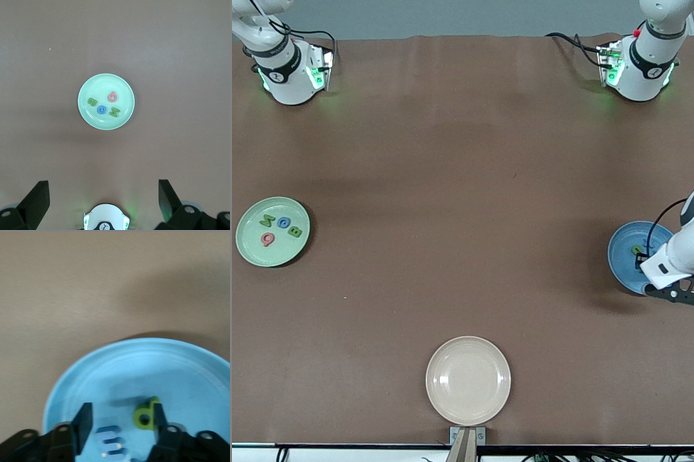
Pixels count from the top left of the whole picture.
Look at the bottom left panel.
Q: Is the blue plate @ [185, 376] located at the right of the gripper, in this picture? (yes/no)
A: Yes
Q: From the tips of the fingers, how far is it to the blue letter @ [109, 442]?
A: About 42 mm from the blue letter @ [109, 442].
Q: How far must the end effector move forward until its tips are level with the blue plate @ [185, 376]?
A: That'd be 6 mm.
